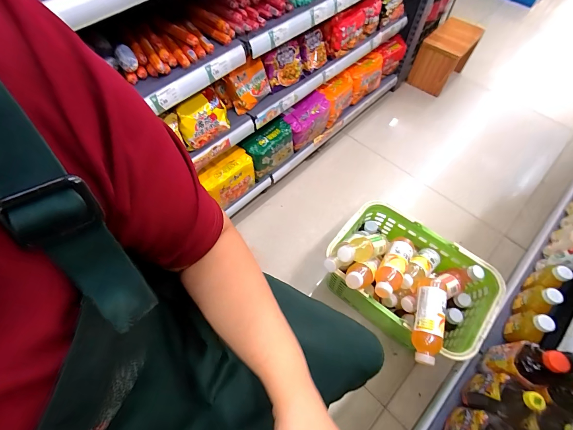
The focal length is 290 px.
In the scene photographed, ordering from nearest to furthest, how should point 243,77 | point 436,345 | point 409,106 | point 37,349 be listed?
point 37,349, point 436,345, point 243,77, point 409,106

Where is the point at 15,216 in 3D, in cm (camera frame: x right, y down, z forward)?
(-12.8, 0.1, 13.2)

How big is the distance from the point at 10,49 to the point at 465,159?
179.9 cm

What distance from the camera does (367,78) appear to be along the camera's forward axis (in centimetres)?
125.1

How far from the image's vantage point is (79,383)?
0.185 metres

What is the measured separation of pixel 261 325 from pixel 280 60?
0.882 metres

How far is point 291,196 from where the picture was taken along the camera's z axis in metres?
1.230

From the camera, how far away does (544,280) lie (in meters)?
0.836

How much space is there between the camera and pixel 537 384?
25.22 inches

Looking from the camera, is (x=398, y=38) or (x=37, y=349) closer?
(x=37, y=349)

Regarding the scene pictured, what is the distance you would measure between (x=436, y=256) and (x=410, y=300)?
184 millimetres

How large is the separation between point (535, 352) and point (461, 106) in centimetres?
127.6

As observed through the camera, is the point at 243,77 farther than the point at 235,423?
Yes

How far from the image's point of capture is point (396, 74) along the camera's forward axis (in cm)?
141.5

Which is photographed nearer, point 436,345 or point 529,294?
point 436,345

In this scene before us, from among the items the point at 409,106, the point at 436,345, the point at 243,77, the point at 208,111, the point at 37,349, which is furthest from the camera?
the point at 409,106

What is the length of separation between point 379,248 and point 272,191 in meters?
0.562

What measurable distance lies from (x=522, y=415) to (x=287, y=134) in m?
0.966

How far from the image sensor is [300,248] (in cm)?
111.2

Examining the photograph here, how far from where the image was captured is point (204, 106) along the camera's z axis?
0.773 m

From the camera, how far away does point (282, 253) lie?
110.5cm

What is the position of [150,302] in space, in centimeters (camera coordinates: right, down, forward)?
(-9.2, 5.9, 18.9)

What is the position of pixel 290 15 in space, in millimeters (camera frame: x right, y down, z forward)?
(11, -536, 795)
